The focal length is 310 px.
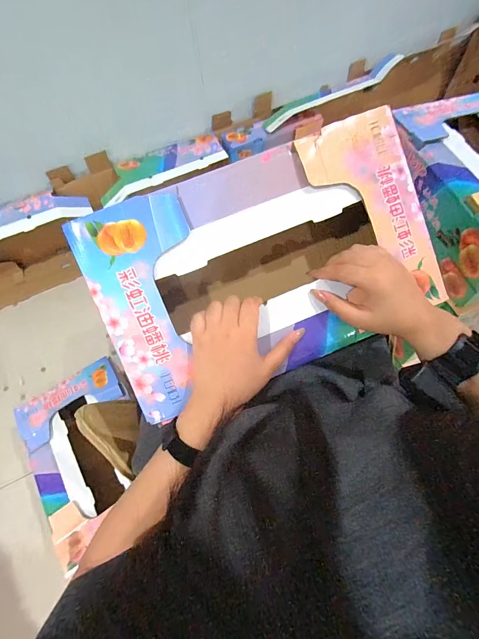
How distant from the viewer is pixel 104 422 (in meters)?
0.480

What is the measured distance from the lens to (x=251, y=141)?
1168 mm

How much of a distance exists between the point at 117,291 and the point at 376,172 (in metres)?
0.336

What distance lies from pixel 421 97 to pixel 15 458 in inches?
88.54

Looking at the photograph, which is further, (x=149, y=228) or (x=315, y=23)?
(x=315, y=23)

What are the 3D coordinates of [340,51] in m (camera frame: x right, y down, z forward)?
(0.483, -1.280, 1.502)

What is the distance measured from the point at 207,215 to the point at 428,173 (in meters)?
0.464

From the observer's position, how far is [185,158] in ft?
3.727

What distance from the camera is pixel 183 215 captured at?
0.350m

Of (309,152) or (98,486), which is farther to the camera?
(98,486)

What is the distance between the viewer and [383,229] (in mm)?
384

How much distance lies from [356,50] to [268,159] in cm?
163.7

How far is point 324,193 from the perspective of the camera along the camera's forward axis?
373 millimetres

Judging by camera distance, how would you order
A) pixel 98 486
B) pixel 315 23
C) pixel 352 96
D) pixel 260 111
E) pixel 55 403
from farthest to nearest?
pixel 315 23 > pixel 352 96 > pixel 260 111 > pixel 55 403 > pixel 98 486

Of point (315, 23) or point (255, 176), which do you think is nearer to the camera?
point (255, 176)

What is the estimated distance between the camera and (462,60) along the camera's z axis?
53.80 inches

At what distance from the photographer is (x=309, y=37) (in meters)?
1.509

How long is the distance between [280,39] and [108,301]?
182.6 centimetres

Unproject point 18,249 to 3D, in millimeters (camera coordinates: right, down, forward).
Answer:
(-853, -269, 1213)

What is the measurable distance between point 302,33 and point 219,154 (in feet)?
3.075

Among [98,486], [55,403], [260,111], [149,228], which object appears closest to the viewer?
[149,228]

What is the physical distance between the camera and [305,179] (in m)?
0.367

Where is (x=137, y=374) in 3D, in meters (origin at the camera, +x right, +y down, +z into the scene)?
(-0.119, 0.064, 0.366)
